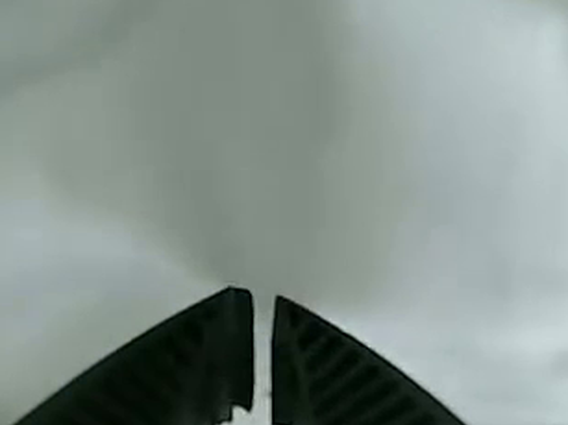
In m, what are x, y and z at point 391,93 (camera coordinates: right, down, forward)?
(0.018, -0.020, 0.137)

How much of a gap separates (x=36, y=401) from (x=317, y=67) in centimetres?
7.6

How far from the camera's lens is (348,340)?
11.9 cm

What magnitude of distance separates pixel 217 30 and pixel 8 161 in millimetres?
40

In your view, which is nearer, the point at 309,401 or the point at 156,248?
the point at 309,401

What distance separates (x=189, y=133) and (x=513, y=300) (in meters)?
0.06

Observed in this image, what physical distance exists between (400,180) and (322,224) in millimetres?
15

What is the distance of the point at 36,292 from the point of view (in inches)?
5.62

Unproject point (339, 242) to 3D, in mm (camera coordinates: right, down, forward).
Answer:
(10, 5, 143)

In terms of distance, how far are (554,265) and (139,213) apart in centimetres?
7.2

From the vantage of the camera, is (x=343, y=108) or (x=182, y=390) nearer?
(x=182, y=390)

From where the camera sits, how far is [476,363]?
150 mm

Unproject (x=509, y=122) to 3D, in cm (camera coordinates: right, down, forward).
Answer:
(3.8, -1.5, 13.9)

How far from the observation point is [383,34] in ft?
0.44

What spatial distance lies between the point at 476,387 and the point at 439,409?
4.9 cm

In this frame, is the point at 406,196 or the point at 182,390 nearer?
the point at 182,390

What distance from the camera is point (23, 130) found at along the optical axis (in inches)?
5.36

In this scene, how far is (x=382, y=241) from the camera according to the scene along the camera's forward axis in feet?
0.47

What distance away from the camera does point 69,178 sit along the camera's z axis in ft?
0.45

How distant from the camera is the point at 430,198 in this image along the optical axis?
0.466 feet

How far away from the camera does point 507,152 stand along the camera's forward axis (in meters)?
0.14
